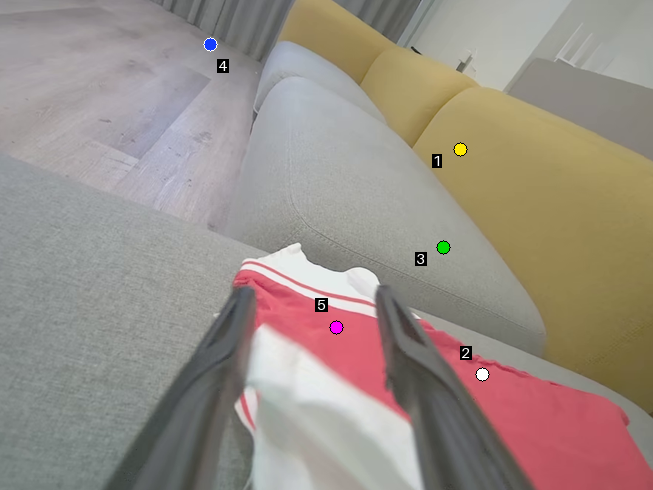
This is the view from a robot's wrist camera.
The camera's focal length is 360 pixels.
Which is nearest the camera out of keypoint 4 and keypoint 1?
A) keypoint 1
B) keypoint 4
A) keypoint 1

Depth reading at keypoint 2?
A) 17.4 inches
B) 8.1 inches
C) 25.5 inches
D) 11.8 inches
D) 11.8 inches

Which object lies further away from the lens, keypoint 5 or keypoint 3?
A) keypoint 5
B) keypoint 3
B) keypoint 3

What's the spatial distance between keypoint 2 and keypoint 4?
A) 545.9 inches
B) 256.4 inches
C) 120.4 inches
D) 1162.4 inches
C) 120.4 inches

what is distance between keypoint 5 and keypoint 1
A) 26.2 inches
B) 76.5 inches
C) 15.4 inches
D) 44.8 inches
D) 44.8 inches

